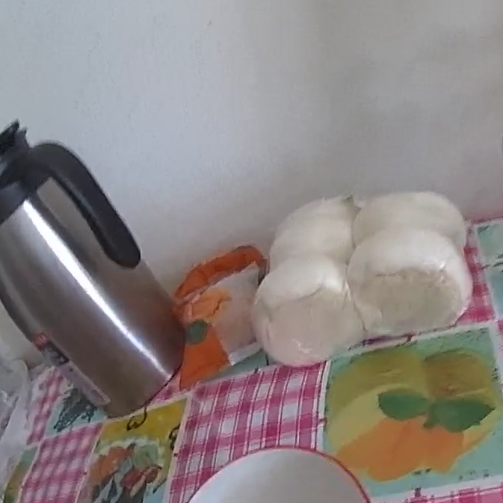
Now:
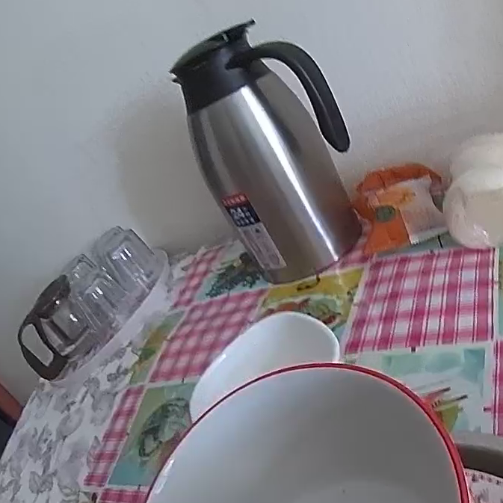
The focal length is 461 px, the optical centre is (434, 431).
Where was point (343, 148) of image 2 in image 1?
[132, 263]
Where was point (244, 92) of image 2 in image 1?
[26, 208]
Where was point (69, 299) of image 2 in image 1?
out of view
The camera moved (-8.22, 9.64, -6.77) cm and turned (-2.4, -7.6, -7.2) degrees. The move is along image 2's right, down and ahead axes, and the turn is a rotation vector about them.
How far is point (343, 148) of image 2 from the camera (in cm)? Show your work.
Same point in image 1: (132, 263)
Lens distortion: too large to triangulate
Depth ~ 34.7 cm
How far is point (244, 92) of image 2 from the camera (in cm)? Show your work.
Same point in image 1: (26, 208)
Lens distortion: too large to triangulate
Depth ~ 29.9 cm
